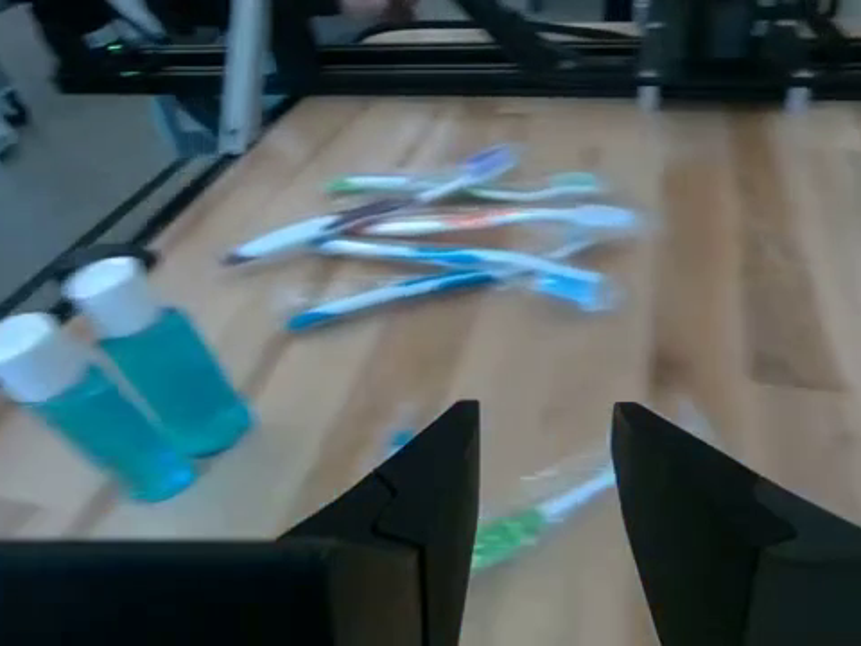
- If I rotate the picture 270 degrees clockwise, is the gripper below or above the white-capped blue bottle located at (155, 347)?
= above
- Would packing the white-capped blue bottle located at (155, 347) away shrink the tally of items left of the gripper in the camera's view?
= yes
